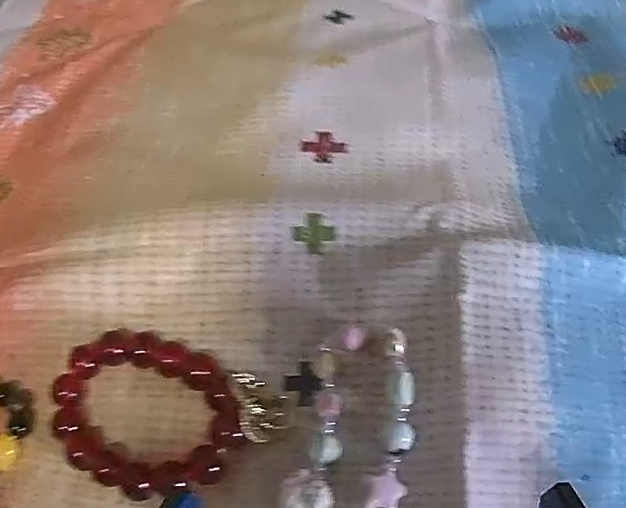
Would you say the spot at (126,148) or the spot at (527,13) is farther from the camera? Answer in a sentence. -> Between the spot at (126,148) and the spot at (527,13), the more distant from the lens is the spot at (527,13).
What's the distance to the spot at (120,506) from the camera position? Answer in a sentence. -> Measured from the camera, the spot at (120,506) is 16.7 cm away.
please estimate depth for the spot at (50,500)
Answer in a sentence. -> The picture puts the spot at (50,500) at a depth of 17.1 cm.
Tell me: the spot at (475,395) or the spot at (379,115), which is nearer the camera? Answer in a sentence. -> When the spot at (475,395) and the spot at (379,115) are compared by distance to the camera, the closer is the spot at (475,395).
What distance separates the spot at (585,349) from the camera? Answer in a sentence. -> From the lens, the spot at (585,349) is about 17.8 cm away.
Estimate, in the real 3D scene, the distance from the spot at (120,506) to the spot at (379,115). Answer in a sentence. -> In the real scene, the spot at (120,506) and the spot at (379,115) are separated by 19.6 cm, point to point.
